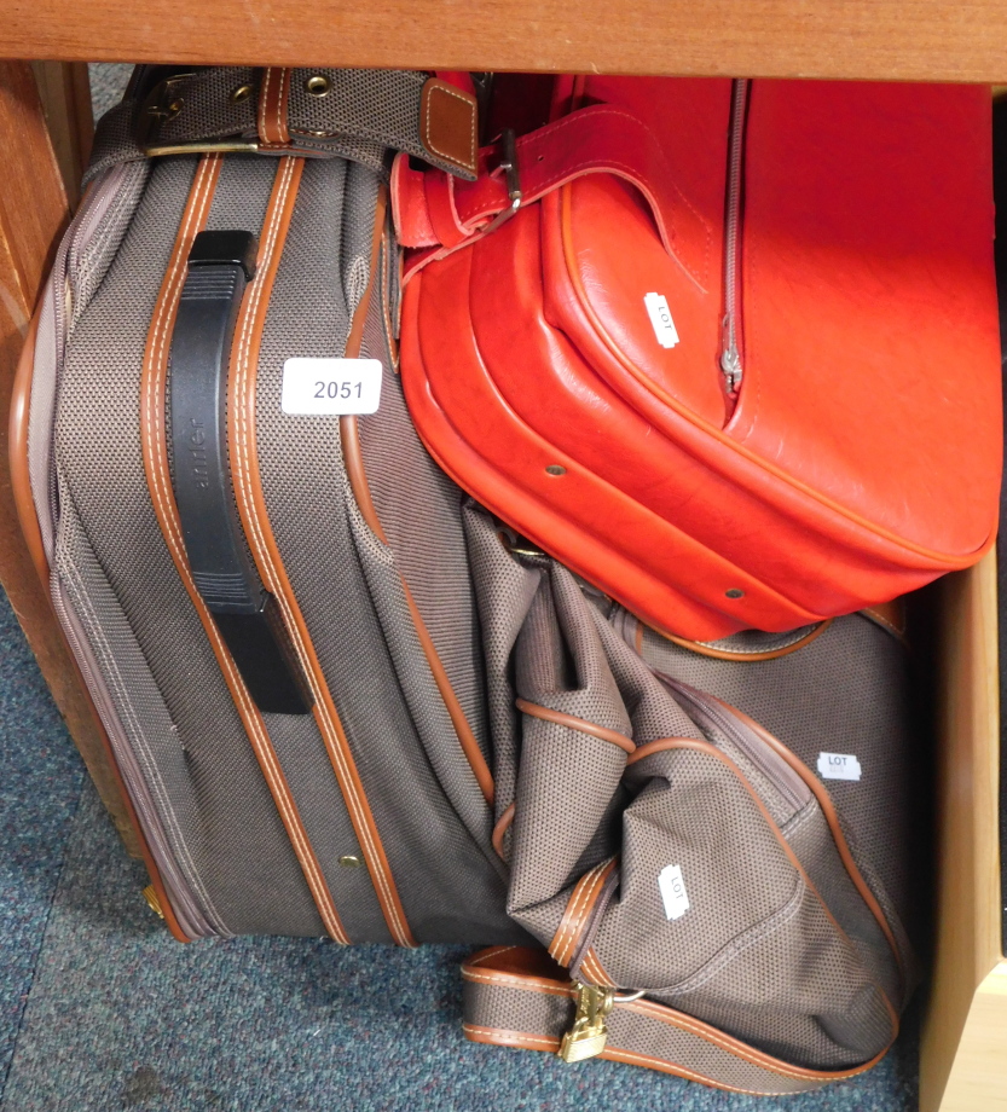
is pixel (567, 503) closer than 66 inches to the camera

yes

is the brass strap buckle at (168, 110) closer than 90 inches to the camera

yes

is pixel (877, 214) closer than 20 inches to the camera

no

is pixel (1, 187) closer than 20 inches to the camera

no

